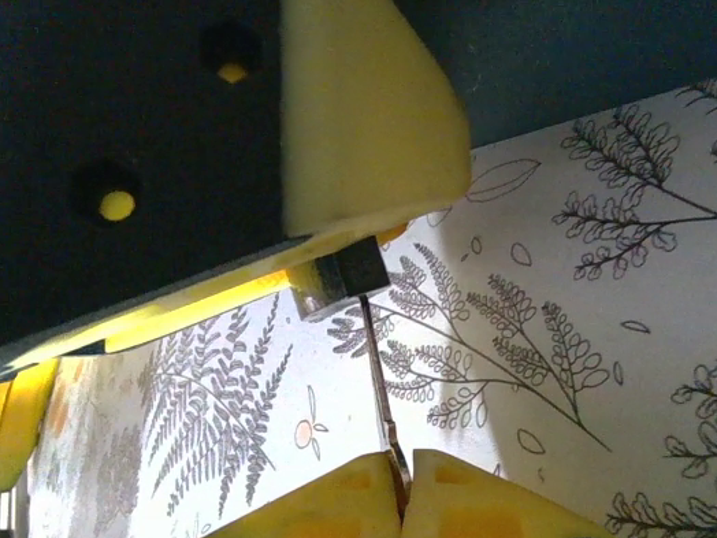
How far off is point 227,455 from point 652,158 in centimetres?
15.7

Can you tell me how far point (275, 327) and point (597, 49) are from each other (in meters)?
0.13

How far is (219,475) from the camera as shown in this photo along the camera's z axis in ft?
0.60

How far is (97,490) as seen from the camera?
0.29m

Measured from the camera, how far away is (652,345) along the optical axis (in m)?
0.08

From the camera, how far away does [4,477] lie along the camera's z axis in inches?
17.41

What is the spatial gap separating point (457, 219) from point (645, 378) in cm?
5.9

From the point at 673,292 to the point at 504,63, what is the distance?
4.9 centimetres

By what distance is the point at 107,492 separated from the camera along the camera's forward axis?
0.28 metres

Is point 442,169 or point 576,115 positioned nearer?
point 442,169

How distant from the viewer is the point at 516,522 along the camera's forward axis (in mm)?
67

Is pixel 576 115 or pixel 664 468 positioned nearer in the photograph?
pixel 664 468

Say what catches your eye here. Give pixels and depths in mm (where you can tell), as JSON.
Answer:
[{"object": "yellow foam wedge", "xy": [361, 117], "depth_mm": 59}, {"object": "padlock", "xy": [338, 284], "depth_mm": 78}, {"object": "key", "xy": [379, 382]}]

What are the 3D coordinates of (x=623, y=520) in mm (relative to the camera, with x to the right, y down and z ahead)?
(40, 38, 76)

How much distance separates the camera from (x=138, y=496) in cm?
23.9

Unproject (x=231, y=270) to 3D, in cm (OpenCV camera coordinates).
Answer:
(-1.3, 0.0, 5.6)

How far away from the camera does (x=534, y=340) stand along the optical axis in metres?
0.10

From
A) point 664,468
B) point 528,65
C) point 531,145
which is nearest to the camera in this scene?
point 664,468
